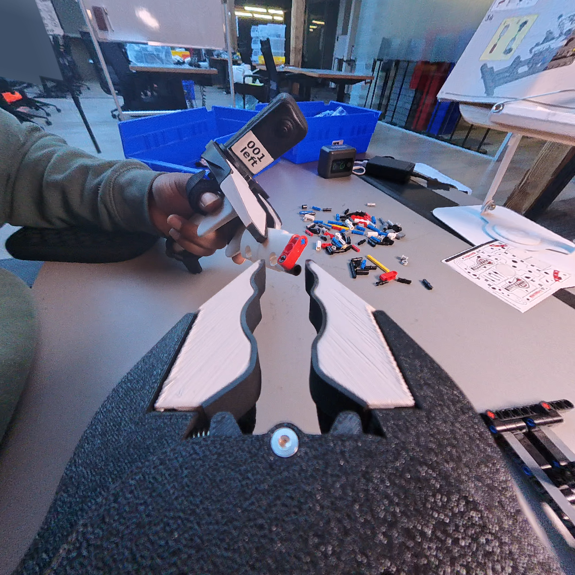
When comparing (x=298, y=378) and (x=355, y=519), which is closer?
(x=355, y=519)

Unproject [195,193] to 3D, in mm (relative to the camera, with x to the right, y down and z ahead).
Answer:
(-79, -80, 207)

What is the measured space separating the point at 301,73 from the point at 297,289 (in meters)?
3.644

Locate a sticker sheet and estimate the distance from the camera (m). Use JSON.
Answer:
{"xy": [510, 273], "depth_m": 0.324}

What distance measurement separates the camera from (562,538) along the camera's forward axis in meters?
0.144

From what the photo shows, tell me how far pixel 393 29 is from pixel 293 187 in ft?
18.782

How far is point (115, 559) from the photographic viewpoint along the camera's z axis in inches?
1.48

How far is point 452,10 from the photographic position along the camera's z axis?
3.310 meters

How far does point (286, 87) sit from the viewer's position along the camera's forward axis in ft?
10.509

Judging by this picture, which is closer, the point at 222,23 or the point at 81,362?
the point at 81,362

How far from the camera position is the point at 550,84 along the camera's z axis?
287mm

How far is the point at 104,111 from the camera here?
414.0 centimetres

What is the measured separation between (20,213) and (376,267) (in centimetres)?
44.9

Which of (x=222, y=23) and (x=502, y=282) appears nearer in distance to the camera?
(x=502, y=282)

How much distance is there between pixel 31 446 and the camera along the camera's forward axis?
166 millimetres

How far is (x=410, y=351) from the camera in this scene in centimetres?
7.8

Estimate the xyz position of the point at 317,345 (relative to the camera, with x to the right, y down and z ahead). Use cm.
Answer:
(1.0, 1.9, 8.0)

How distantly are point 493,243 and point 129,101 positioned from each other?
336.6 cm
